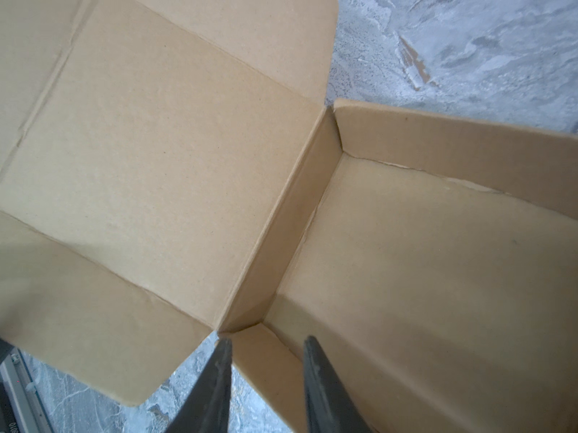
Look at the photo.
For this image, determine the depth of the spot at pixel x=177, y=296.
That's 5.3 inches.
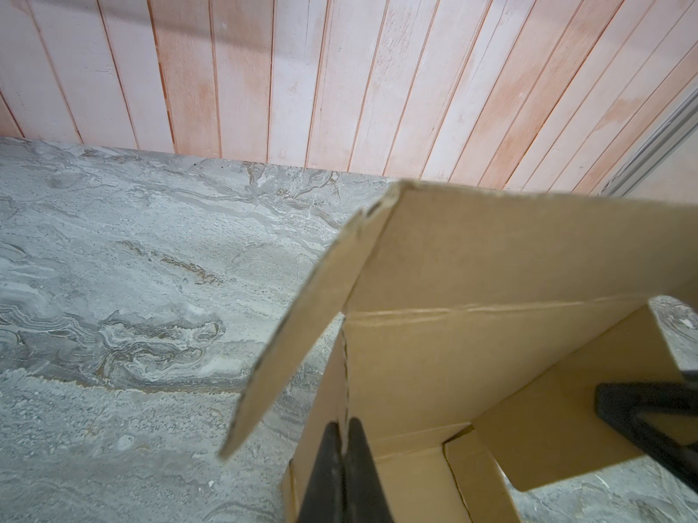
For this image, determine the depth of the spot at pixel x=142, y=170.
That's 15.9 inches.
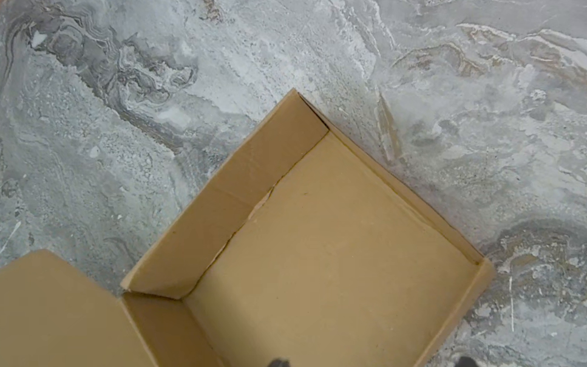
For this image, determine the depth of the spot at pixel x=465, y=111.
That's 10.0 inches.
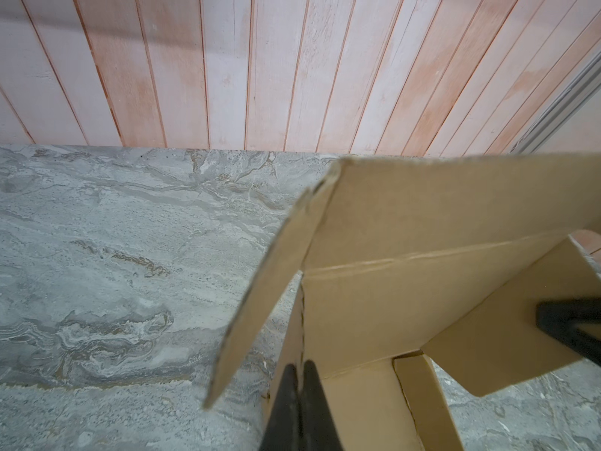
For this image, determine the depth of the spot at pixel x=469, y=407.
That's 11.4 inches.
